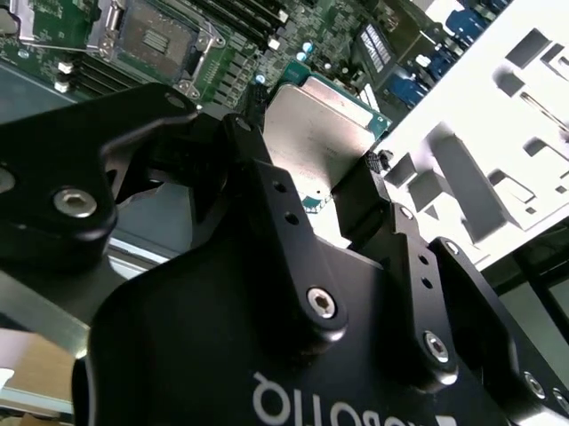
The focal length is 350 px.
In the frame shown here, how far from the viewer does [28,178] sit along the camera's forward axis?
0.062 m

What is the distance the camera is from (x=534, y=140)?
0.370 metres

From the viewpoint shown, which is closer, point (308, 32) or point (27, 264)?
point (27, 264)

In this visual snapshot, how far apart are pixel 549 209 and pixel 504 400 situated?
1.485 ft

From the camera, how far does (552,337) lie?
142.8 cm

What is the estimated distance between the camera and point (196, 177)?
4.37 inches

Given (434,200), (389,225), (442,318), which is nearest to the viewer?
(442,318)

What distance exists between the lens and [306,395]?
0.203 feet

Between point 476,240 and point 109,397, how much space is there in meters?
0.293

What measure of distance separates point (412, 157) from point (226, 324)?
36.5cm

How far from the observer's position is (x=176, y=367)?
0.055 meters

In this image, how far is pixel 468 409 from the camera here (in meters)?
0.078

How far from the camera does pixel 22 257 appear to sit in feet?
0.196

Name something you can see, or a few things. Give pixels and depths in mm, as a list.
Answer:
- cpu [316,133]: 149 mm
- socket [161,40]: 303 mm

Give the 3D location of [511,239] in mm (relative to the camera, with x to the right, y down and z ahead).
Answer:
(178, 21, 271)

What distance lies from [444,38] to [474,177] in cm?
16.5

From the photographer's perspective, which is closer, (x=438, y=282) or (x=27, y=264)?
(x=27, y=264)

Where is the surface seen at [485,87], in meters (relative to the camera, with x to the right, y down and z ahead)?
(0.194, -0.119, 0.332)
